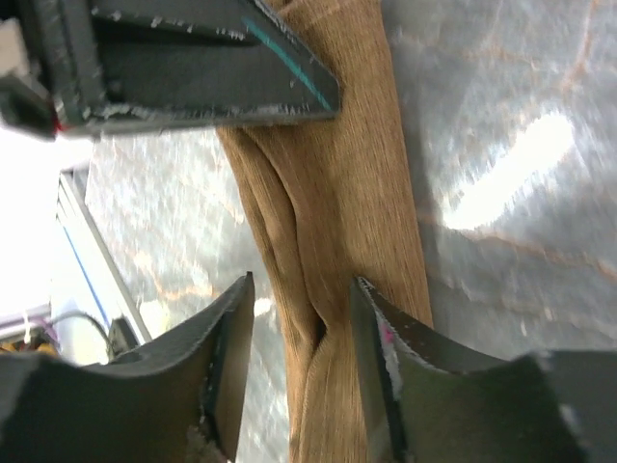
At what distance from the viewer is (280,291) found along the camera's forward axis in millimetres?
173

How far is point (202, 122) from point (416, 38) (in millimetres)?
84

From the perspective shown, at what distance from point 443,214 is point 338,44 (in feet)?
0.238

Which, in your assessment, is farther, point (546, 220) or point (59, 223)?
point (59, 223)

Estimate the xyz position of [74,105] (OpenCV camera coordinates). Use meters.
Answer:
(-0.052, -0.029, 0.084)

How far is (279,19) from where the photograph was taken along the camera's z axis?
0.386 feet

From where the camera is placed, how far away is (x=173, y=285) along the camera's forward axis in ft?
0.984

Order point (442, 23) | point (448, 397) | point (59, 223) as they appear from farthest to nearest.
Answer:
point (59, 223) → point (442, 23) → point (448, 397)

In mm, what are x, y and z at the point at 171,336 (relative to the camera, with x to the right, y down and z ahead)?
(-32, 25, 90)

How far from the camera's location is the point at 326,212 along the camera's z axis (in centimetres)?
15.5

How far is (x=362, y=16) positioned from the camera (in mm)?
132

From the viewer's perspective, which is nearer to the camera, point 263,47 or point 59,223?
point 263,47

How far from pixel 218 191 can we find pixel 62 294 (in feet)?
1.487

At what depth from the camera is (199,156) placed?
0.807 ft

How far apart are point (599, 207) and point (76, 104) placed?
0.455 feet

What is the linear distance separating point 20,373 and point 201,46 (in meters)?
0.098

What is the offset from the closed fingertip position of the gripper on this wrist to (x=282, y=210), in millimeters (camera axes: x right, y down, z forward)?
(-8, -30, 13)

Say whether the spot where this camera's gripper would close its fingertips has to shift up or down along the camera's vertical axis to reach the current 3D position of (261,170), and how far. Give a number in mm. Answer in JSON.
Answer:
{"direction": "up", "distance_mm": 47}

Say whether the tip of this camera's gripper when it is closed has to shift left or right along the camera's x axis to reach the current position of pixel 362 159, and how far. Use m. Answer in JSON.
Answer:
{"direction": "right", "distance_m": 0.022}

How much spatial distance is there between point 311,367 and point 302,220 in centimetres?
6.8

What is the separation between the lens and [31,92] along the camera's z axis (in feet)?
0.251

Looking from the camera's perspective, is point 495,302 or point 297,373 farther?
point 297,373

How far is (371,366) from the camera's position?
104mm

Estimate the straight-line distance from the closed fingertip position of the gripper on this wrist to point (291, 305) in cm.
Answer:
2.6

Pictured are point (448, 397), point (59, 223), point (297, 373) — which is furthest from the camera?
point (59, 223)

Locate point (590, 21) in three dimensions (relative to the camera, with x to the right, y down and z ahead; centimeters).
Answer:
(7.7, -5.7, 10.2)

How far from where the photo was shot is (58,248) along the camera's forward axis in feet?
1.743
